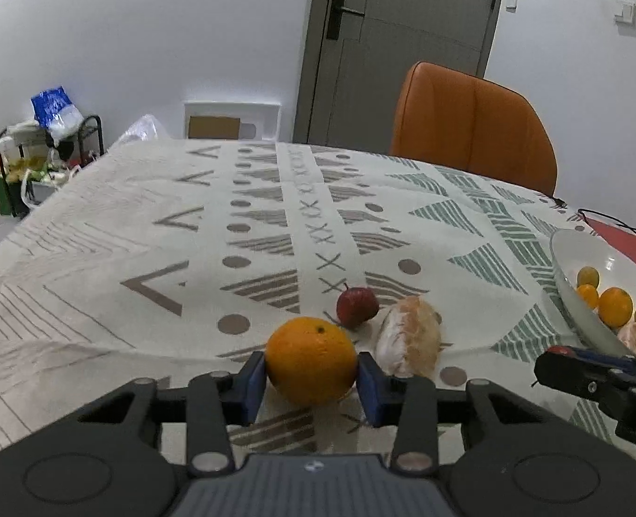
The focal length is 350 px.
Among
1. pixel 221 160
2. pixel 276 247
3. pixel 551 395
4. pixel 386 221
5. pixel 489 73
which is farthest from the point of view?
pixel 489 73

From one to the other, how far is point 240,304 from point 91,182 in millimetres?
256

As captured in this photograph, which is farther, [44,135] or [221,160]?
[44,135]

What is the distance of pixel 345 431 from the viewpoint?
15.1 centimetres

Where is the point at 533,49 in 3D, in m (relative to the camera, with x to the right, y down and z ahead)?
(0.907, -0.897, 1.066)

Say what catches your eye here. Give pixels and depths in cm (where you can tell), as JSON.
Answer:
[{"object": "large orange", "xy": [310, 360], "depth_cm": 13.6}, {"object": "small dark red fruit", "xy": [356, 307], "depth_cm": 20.0}, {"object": "black cable", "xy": [629, 227]}, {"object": "peeled pomelo segment", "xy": [408, 337], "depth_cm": 18.0}, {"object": "bowl", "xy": [569, 255], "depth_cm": 28.9}, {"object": "orange chair", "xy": [473, 121], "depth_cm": 72.3}]

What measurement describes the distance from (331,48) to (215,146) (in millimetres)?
1272

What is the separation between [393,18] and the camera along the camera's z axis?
4.273 feet

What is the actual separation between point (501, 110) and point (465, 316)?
2.361 feet

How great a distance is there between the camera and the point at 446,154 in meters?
0.711

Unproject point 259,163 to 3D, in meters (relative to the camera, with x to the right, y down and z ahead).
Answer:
(-0.067, -0.111, 0.391)

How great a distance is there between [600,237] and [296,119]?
4.754ft

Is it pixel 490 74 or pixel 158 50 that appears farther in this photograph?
pixel 490 74

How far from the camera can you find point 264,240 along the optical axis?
25.9 centimetres

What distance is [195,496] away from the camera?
46 millimetres

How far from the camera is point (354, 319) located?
20.1 centimetres

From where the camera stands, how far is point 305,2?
124.4cm

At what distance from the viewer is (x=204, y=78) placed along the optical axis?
4.634 ft
